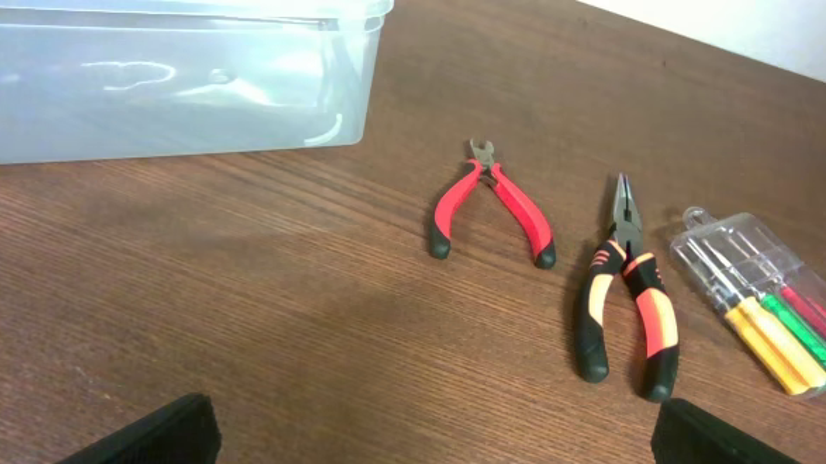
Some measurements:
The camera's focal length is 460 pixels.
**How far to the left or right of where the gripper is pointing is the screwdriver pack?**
right 8.0 in

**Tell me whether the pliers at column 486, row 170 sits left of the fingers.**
no

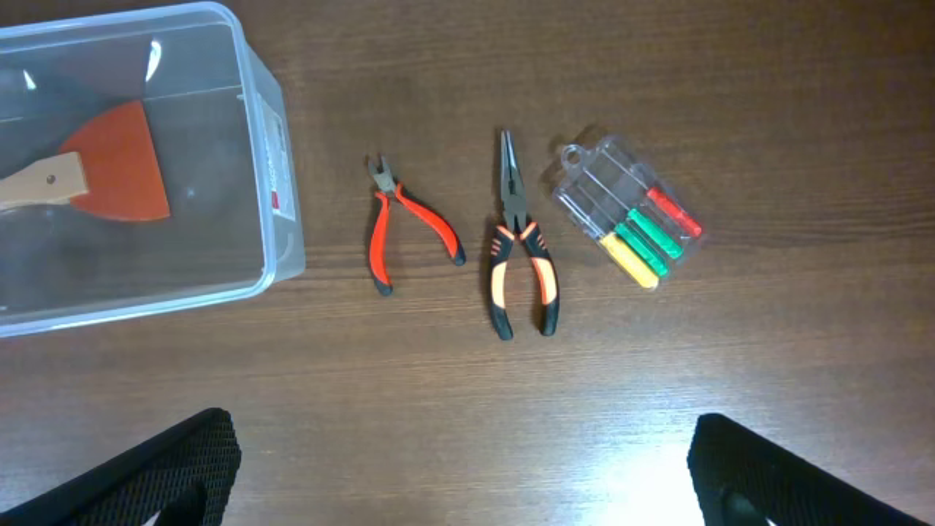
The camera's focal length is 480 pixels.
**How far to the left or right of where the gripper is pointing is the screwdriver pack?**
right 5.0 in

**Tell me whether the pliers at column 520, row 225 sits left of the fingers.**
no

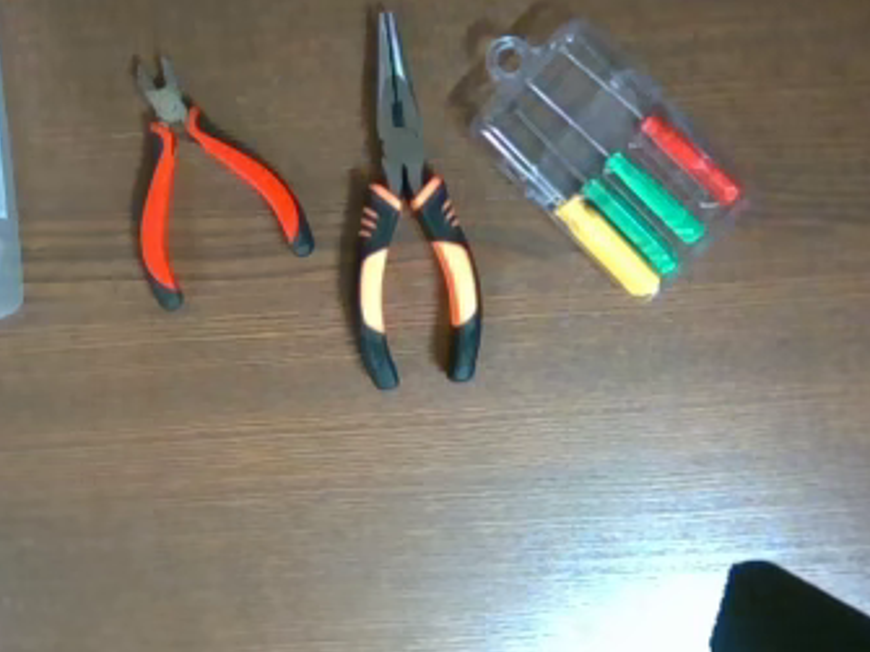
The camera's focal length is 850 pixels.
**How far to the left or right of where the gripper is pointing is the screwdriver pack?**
right 5.0 in

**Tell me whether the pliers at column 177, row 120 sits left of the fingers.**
yes

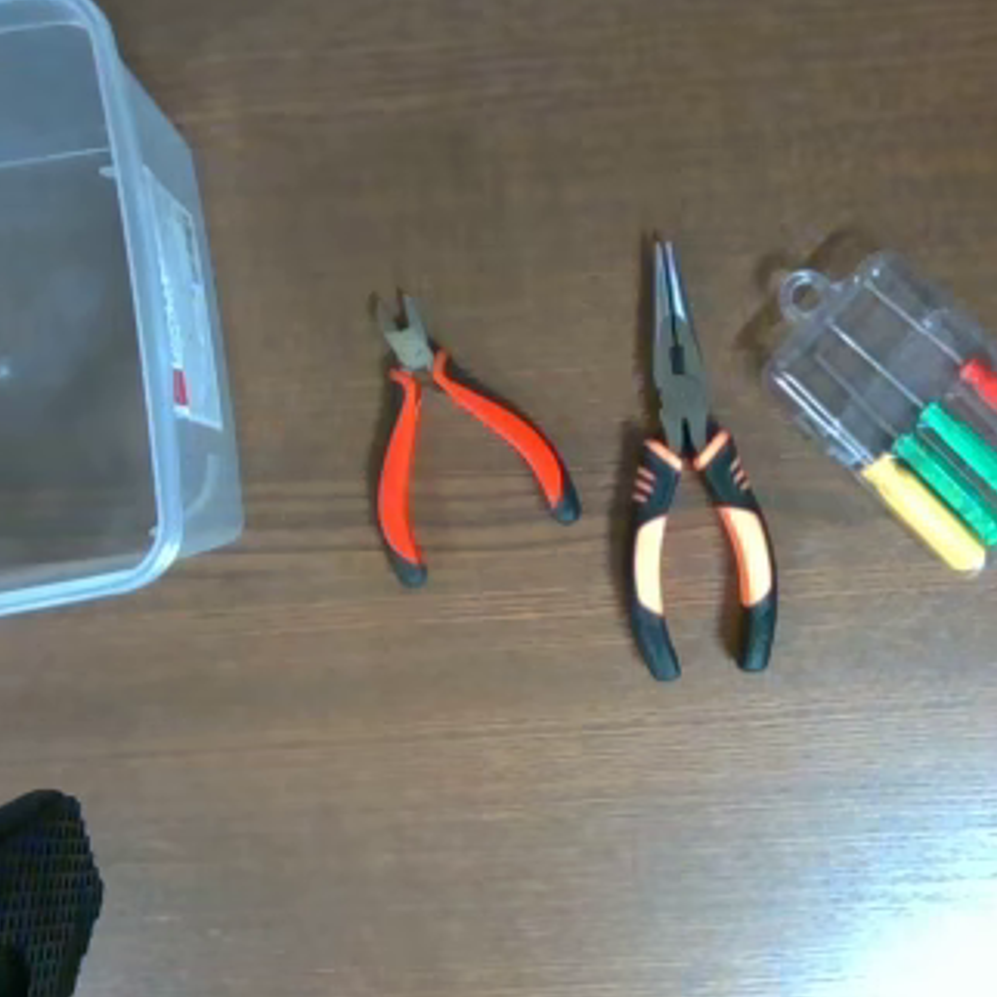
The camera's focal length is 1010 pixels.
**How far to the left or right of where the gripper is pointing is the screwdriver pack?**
right 4.9 in

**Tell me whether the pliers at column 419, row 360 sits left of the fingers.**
yes

